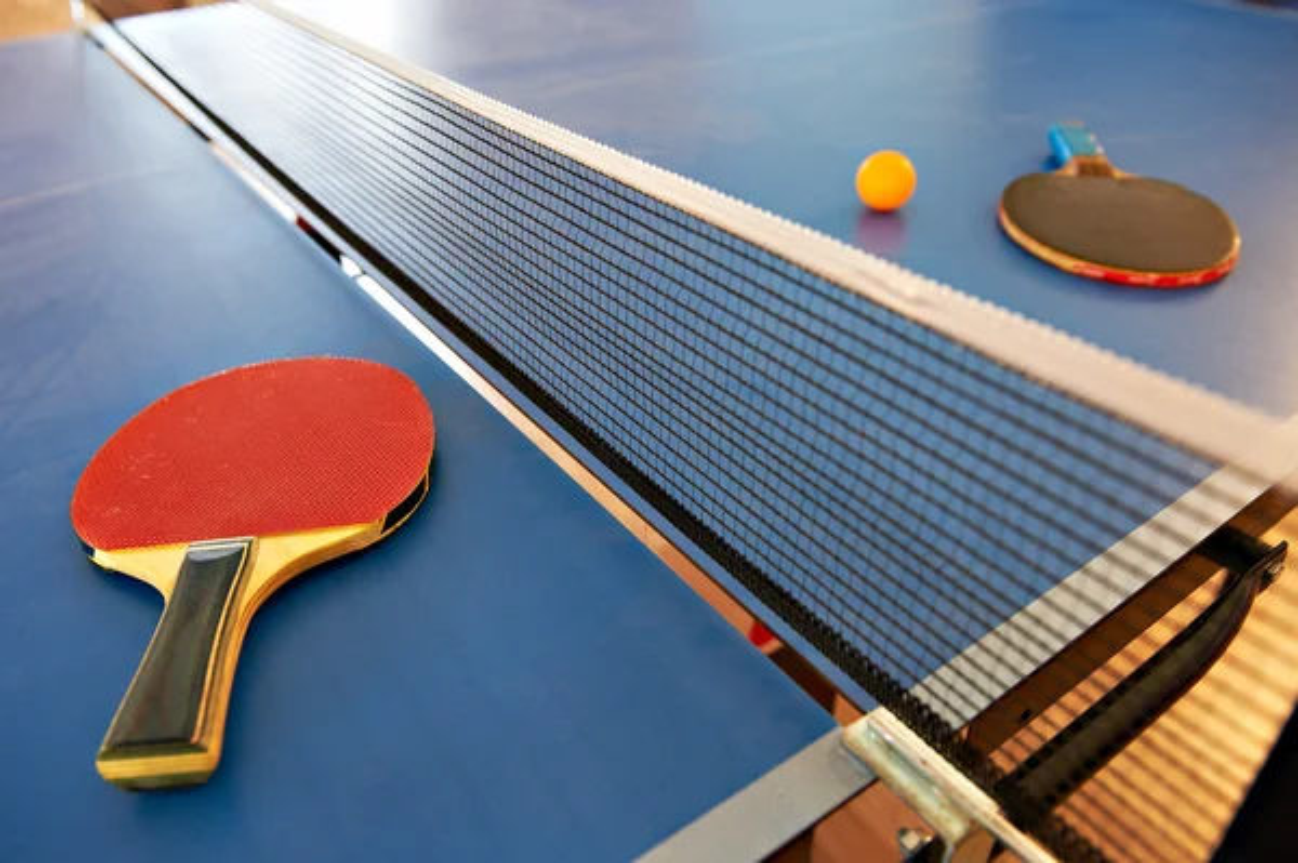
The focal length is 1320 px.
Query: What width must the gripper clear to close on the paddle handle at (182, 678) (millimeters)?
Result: approx. 31 millimeters
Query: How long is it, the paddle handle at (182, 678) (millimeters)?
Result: approx. 90 millimeters
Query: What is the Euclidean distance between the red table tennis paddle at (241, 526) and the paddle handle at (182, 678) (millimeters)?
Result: approx. 76 millimeters
